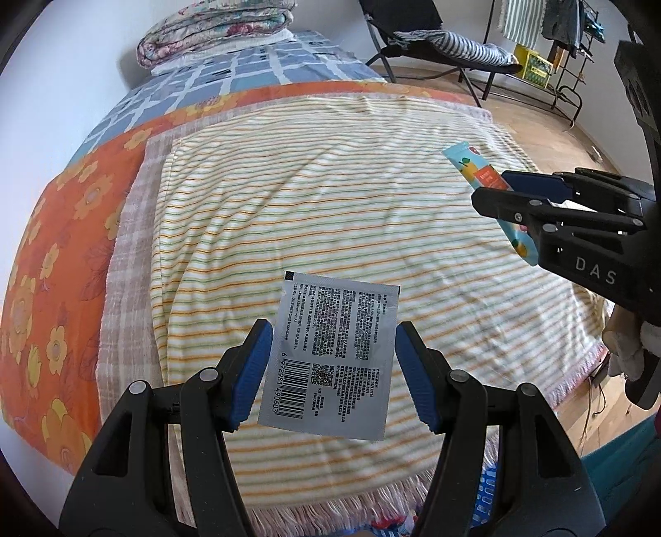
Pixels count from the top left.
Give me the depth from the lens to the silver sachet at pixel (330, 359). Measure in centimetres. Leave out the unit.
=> 11.1
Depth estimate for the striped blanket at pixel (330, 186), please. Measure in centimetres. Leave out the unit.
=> 24.8
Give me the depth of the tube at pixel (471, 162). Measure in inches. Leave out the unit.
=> 5.7
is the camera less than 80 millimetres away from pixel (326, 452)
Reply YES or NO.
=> NO
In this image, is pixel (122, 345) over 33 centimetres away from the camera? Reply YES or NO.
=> NO
